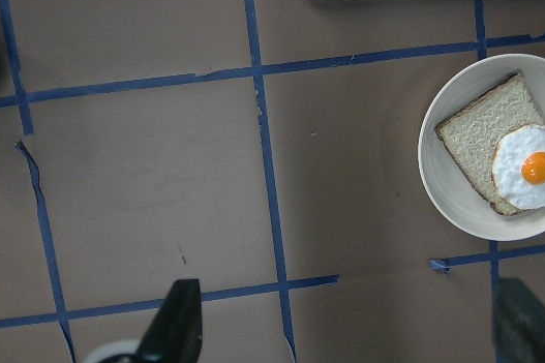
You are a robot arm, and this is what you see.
Question: Determine whether the bread is within 0.8 m of the end-effector fingertips. Return JSON.
Answer: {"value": true}

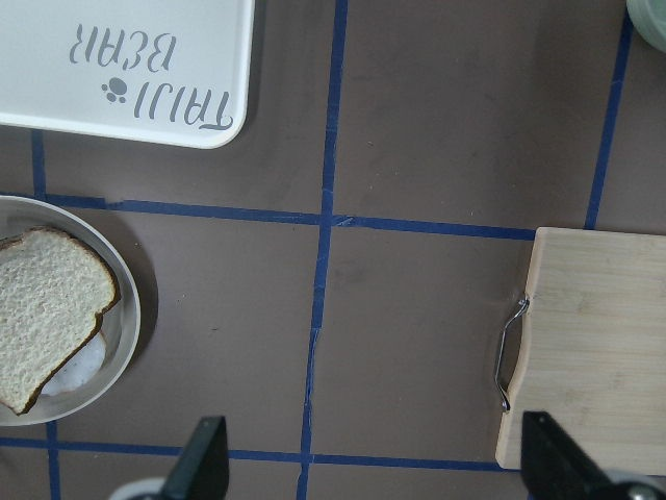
Question: Determine whether the bread at (58, 286) is within 0.72 m of the end-effector fingertips. Return JSON.
Answer: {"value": true}

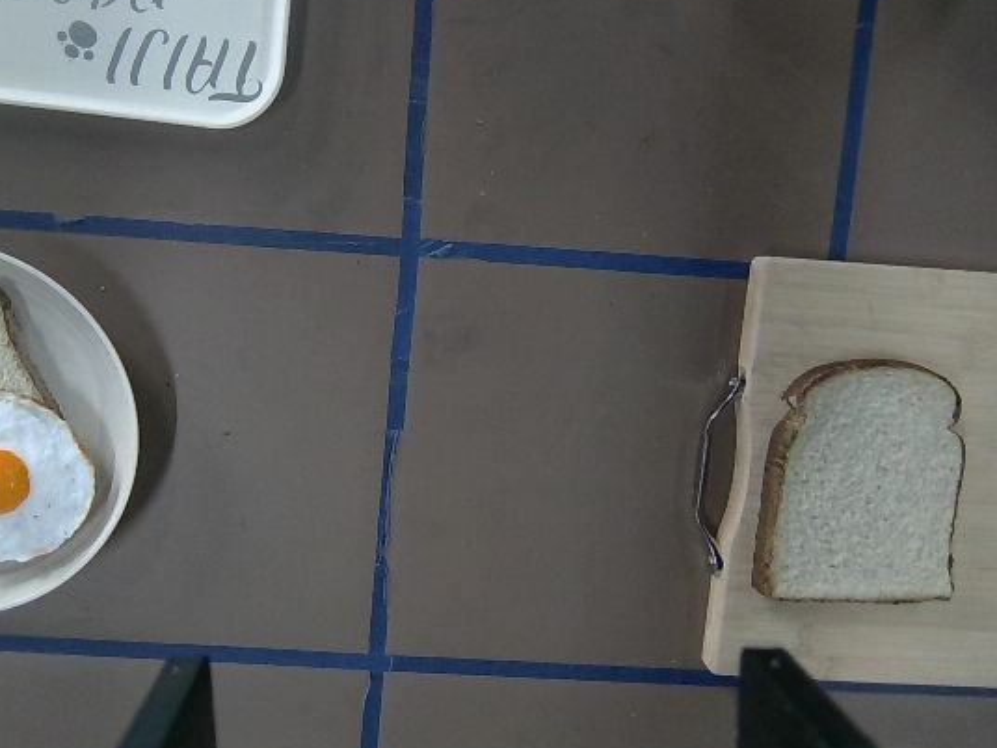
Question: Determine whether the bread at (867, 451) is within 0.7 m of the end-effector fingertips. Return JSON.
Answer: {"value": true}

